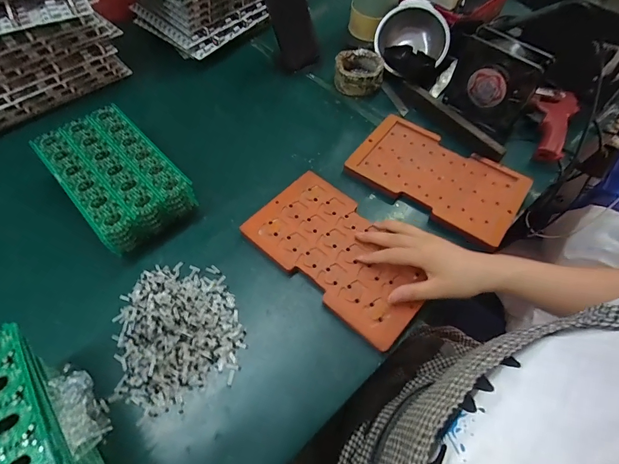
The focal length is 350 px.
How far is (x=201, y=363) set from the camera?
0.381 metres

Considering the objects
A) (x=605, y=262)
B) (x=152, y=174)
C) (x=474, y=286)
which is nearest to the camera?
(x=474, y=286)

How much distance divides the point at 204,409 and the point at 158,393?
53mm

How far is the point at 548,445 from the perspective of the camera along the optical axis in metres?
0.206

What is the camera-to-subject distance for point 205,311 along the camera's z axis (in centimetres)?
41.3

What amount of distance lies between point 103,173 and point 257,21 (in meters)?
0.435

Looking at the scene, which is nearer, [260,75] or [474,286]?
[474,286]

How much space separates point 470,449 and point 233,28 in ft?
2.367

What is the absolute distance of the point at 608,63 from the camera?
0.570 meters

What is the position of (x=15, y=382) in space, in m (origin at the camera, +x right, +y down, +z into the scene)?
(-0.240, 0.123, 0.283)

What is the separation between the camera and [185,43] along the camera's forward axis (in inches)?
24.90

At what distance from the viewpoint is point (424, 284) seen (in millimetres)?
397

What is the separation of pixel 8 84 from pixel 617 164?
1319 mm

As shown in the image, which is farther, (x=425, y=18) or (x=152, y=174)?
(x=425, y=18)

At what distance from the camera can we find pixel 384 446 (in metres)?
0.375

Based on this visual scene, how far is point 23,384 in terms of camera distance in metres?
0.283

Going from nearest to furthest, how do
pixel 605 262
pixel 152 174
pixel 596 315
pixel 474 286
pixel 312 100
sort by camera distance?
pixel 596 315
pixel 474 286
pixel 152 174
pixel 312 100
pixel 605 262

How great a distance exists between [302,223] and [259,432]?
251 mm

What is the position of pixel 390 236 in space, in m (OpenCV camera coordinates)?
(0.101, 0.006, 0.440)

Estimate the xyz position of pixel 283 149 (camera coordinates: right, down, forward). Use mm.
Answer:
(-41, -129, 554)

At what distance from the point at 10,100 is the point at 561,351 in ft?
2.463

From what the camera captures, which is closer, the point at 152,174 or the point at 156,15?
the point at 152,174

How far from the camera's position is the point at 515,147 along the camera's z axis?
0.560 metres
